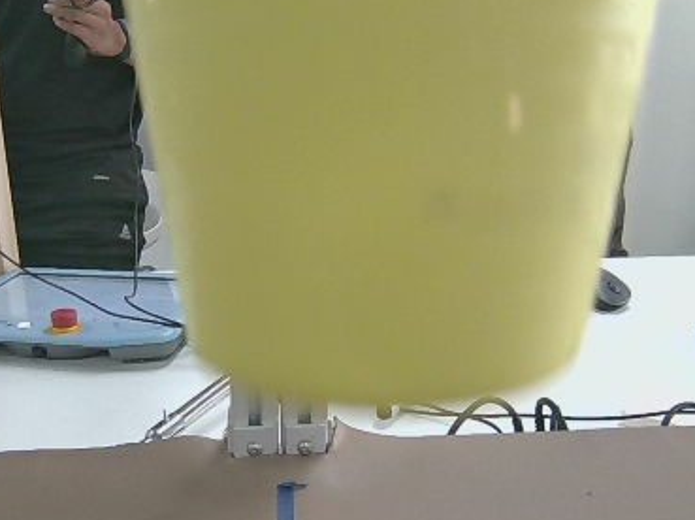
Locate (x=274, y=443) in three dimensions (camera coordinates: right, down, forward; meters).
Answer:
(-0.048, 0.119, 0.561)

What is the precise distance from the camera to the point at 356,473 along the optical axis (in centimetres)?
55.7

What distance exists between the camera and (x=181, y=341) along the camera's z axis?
984mm

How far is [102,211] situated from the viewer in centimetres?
144.6

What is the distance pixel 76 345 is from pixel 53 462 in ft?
1.300

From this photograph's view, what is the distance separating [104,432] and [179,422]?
0.286ft

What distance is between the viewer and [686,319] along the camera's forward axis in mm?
1099

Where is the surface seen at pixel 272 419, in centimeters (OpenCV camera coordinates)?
(-4.8, 10.2, 55.7)

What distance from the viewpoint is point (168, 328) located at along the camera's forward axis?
38.53 inches

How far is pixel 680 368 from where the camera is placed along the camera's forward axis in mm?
965

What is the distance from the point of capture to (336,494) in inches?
21.00

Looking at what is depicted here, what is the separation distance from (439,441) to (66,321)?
52.0 cm

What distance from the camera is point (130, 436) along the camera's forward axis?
2.649 feet

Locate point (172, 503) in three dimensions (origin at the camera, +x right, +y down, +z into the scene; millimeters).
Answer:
(-106, 148, 521)

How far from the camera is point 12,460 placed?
565mm
